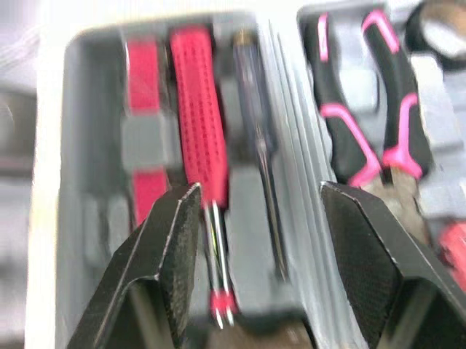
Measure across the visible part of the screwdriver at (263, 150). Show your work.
Real size ≈ 13.2 cm
Endpoints: (241, 31), (287, 279)
Size in pixels = √((287 - 241)² + (279 - 31)²) = 252 px
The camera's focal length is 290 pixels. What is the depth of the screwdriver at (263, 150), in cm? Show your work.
Depth = focal length · real size / size in pixels = 290 · 13.2 / 252 = 15.2 cm
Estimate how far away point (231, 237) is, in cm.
13.2
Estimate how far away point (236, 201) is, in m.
0.136
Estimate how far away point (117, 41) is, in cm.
16.5
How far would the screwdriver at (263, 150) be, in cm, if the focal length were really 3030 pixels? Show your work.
Depth = focal length · real size / size in pixels = 3030 · 13.2 / 252 = 158.7 cm
